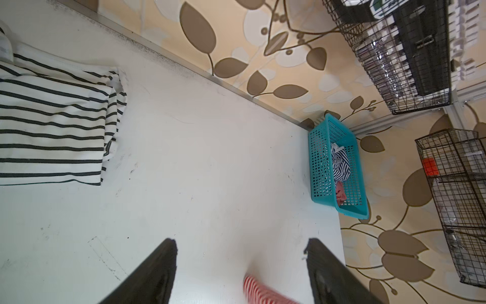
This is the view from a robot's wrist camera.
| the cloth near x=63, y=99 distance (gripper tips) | 0.35 metres |
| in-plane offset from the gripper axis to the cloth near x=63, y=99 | 0.28 metres to the left; 0.04 metres up |
